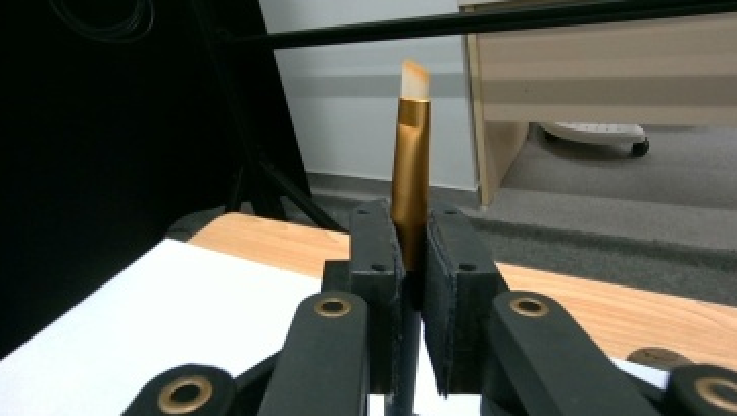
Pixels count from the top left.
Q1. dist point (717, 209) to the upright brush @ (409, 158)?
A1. 1587 millimetres

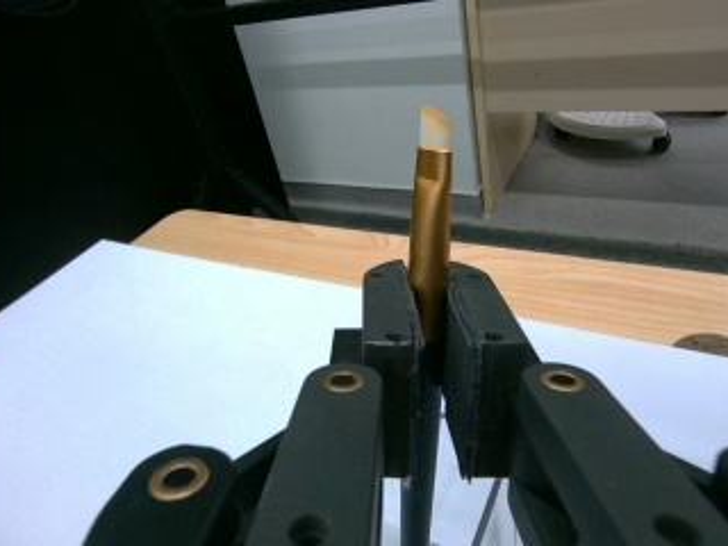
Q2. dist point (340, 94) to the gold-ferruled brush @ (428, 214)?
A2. 1447 millimetres

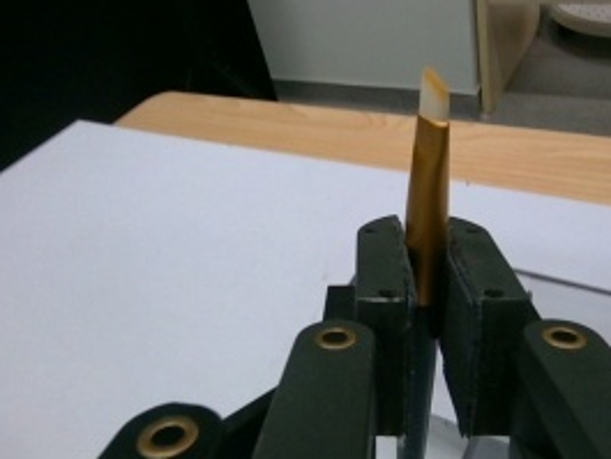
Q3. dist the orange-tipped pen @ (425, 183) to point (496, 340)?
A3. 33 millimetres

